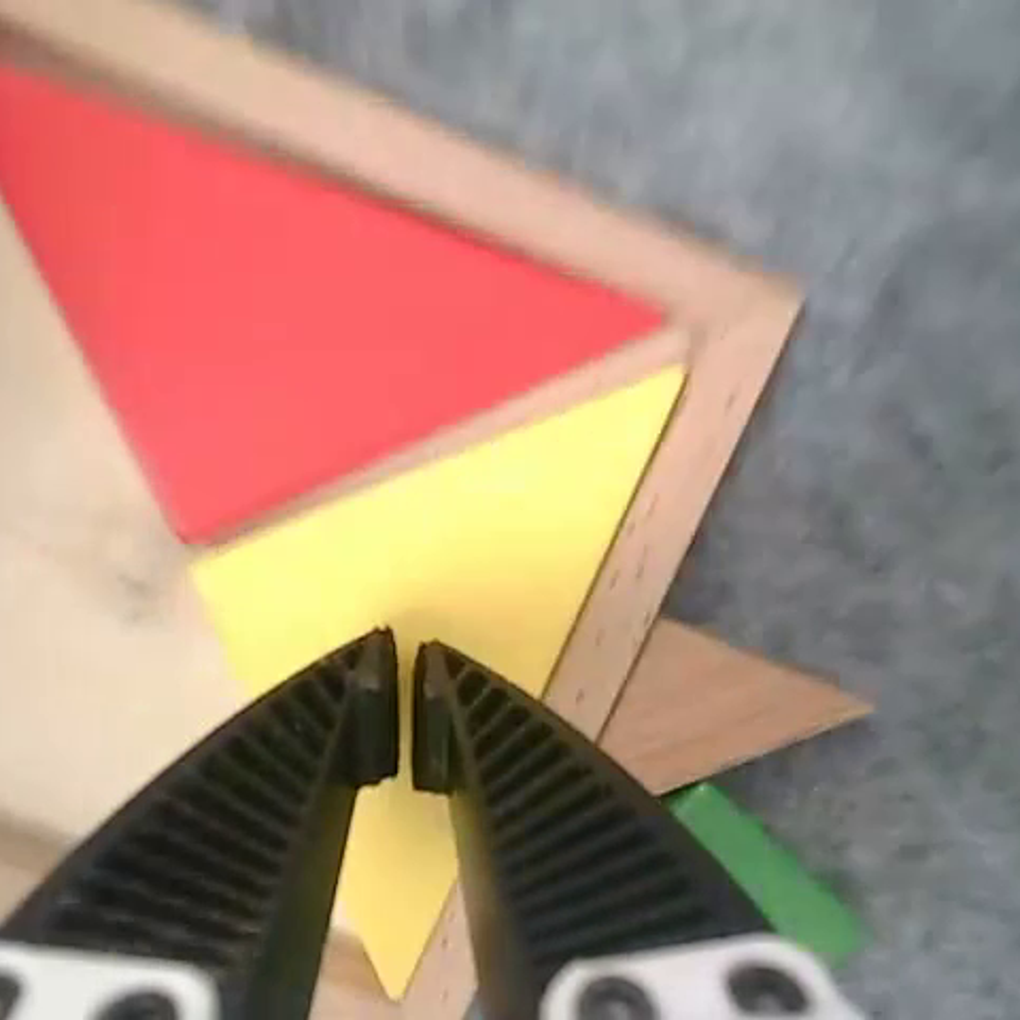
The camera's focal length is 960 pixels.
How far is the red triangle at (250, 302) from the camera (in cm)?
12.0
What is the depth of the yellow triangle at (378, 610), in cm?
12.7
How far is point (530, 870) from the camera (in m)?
0.088
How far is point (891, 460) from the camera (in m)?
0.135
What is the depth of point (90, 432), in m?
0.129
